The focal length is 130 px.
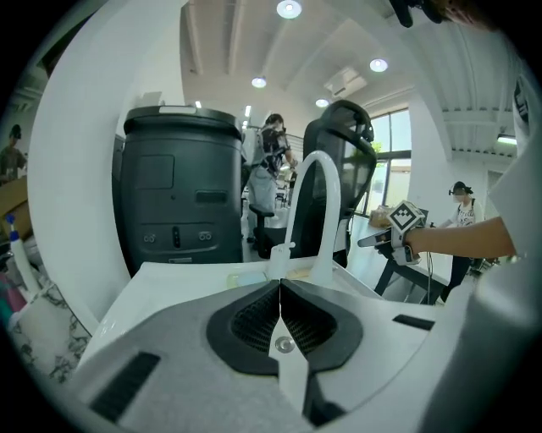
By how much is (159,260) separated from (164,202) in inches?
9.75

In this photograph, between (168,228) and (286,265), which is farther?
(168,228)

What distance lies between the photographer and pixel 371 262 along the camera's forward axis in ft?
5.135

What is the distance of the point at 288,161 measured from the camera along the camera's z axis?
141.9cm

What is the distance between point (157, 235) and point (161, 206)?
0.119m

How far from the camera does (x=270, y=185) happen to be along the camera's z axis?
138.7cm

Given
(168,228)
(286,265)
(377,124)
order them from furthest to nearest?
(377,124)
(168,228)
(286,265)

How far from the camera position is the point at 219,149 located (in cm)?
45.4

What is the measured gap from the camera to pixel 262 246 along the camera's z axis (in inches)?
28.17

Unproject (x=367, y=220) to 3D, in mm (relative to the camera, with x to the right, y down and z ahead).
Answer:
(3354, 126, 3988)

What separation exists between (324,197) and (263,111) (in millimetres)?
5951

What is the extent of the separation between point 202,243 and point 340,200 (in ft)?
1.754

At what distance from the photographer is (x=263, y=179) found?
132.0cm

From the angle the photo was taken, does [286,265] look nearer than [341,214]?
Yes

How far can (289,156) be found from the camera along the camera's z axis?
1338 mm

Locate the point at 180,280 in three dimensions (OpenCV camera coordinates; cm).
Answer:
(-26.6, 18.2, 29.6)

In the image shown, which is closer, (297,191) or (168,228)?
(297,191)

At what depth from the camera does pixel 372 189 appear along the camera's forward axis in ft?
13.290

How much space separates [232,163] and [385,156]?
5.314 meters

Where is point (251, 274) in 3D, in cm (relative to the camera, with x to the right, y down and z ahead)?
(-7.2, 18.1, 37.7)

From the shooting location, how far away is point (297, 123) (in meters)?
4.941

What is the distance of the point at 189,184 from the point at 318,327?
1.755ft

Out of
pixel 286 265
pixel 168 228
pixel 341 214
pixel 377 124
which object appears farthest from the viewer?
pixel 377 124
